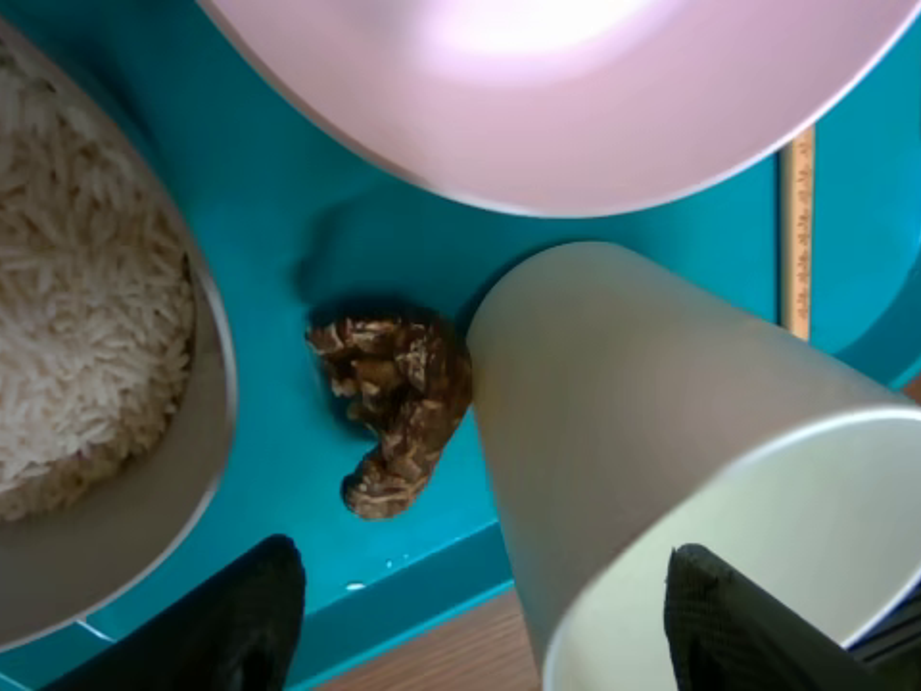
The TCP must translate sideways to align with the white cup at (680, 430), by 2.9 cm to the right.
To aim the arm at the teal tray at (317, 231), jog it 3.6 cm to the left and 3.5 cm up.
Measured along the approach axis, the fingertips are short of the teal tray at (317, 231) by 6.2 cm.
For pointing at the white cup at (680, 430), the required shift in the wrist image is up.
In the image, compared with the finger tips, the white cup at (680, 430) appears higher.
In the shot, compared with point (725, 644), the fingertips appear higher.
